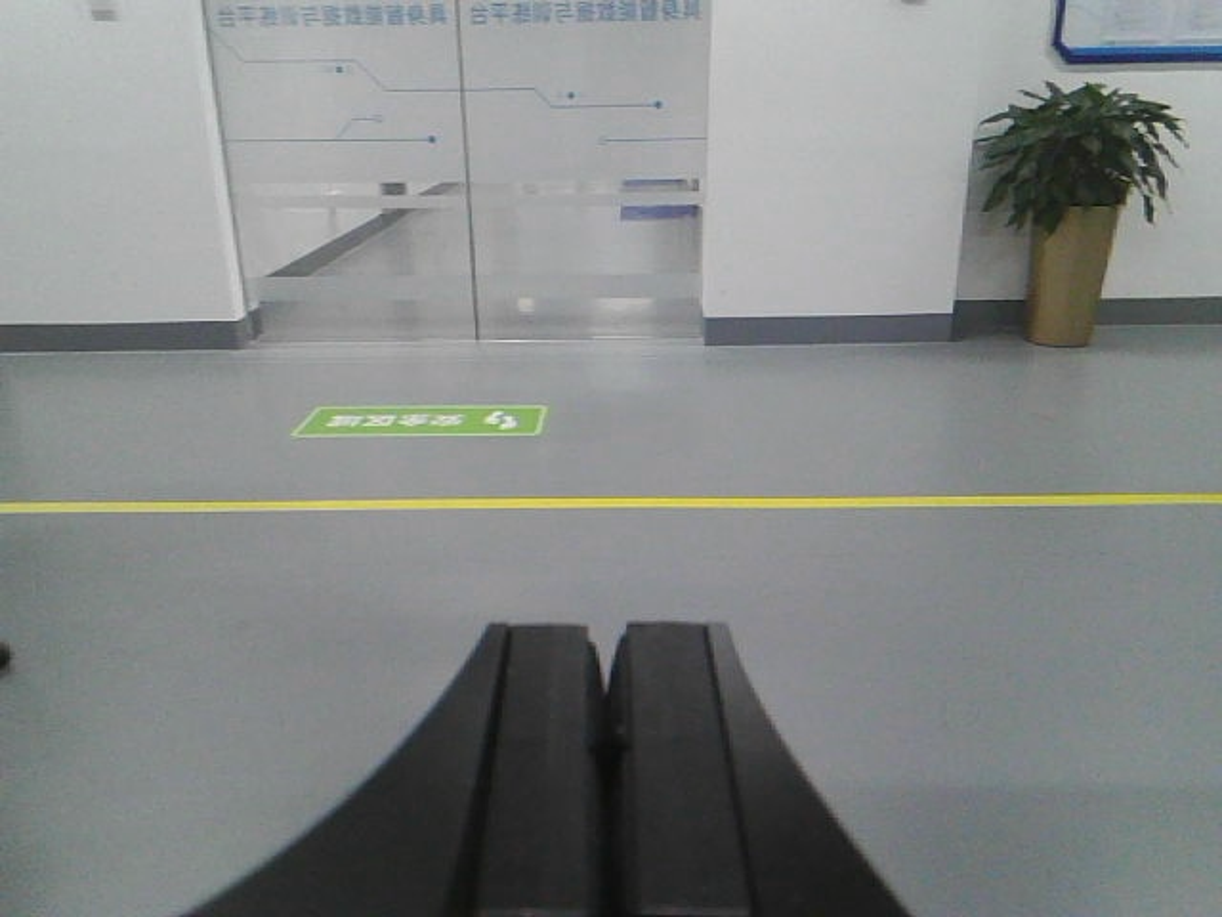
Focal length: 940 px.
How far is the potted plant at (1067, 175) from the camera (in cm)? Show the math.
True span ≈ 70.8 cm
Endpoints: (1029, 283), (1100, 84)
Span in the image = √((1100 - 1029)² + (283 - 84)²) = 211 px
Depth = focal length × true span / span in the image = 940 × 70.8 / 211 = 315.4 cm
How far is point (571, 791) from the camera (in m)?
0.10
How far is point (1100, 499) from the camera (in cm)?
223.9
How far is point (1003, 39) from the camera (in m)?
3.40
